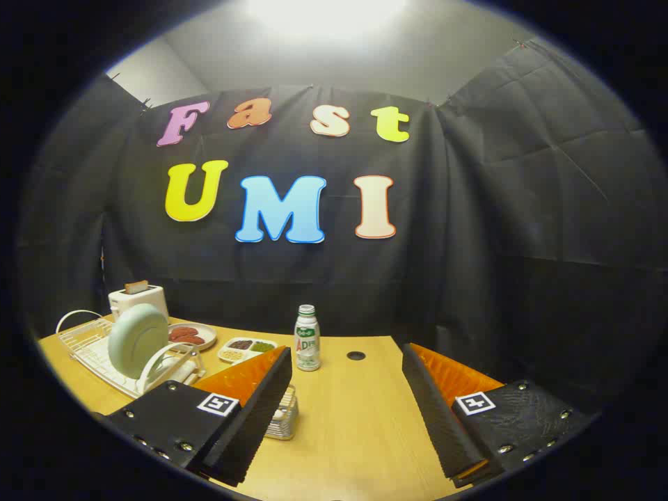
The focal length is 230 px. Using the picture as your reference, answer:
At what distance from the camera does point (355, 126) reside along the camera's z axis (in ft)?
3.119

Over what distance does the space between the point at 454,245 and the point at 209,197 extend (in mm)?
1033

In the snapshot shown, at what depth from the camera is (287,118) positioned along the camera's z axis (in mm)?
916

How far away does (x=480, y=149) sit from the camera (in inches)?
27.39

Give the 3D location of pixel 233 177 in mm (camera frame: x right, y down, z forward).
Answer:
(-435, -362, 868)

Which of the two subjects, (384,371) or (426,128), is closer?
(384,371)

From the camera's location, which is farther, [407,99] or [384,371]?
[407,99]

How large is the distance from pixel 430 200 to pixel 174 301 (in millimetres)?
1229

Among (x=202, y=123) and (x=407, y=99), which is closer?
(x=202, y=123)

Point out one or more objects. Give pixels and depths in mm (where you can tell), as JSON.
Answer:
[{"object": "small upright bottle", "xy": [308, 338], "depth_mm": 479}, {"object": "divided tray", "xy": [245, 346], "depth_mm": 560}, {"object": "white toaster", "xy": [137, 299]}, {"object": "white wire dish rack", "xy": [85, 340]}, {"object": "small dish", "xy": [191, 335], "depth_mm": 569}]

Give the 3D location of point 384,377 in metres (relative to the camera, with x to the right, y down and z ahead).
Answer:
(0.109, 0.330, 0.433)

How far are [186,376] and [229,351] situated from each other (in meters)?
0.189

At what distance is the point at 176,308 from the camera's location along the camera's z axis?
791mm

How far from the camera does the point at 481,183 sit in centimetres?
69.2

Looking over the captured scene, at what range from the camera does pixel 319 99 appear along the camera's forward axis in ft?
3.098

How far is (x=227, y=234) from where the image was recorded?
0.850 m

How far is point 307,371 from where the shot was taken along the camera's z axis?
0.479m

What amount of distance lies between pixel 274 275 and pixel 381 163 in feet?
2.334
